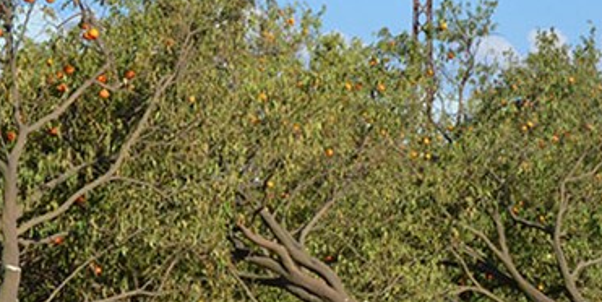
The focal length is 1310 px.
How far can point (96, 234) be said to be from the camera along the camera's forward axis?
11.8 meters

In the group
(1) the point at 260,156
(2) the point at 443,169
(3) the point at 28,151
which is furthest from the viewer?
(2) the point at 443,169

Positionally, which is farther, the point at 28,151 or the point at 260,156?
the point at 260,156

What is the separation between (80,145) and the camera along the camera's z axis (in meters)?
12.4

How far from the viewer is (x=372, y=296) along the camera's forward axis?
56.7ft

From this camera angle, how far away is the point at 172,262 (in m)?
12.3

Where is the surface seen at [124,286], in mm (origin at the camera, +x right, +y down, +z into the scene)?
(-1667, 1277, 12400)

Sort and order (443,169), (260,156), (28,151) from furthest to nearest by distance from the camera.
(443,169)
(260,156)
(28,151)

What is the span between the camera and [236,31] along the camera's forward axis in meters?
13.7

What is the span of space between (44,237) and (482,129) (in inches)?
411

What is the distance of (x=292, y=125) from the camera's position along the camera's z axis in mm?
14973

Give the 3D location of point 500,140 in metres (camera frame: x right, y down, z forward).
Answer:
(3.19, -0.17, 20.82)

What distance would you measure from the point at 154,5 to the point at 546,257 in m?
11.9

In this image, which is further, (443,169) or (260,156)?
(443,169)

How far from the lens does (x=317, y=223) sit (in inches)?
671

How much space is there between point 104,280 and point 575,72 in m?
14.3

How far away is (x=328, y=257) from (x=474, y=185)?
3.92 metres

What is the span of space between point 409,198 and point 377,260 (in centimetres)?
109

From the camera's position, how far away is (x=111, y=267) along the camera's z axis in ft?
41.3

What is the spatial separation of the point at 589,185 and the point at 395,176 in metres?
6.23

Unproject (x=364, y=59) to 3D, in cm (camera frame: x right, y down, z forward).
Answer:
(93, -135, 1928)

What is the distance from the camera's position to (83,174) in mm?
12464

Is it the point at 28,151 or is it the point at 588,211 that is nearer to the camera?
the point at 28,151
